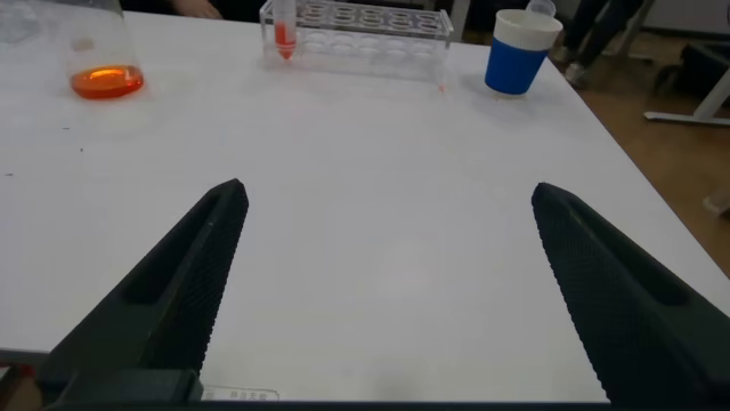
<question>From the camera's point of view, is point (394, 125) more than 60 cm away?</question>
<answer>No.</answer>
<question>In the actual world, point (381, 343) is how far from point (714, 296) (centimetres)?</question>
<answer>Approx. 26.3 cm.</answer>
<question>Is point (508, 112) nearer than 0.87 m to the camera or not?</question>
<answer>Yes.</answer>
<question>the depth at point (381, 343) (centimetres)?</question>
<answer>Approx. 23.5 cm.</answer>
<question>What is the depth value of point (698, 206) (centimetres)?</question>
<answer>Approx. 150.9 cm.</answer>
